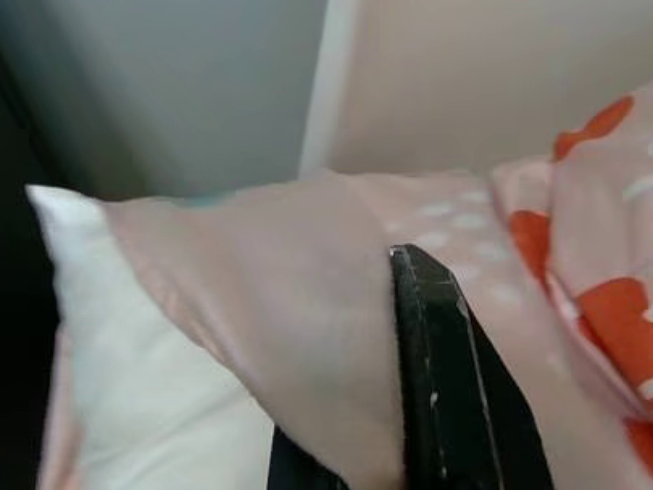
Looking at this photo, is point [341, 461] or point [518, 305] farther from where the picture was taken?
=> point [518, 305]
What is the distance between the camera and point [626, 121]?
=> roughly 10.3 inches
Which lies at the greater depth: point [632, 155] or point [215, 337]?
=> point [632, 155]
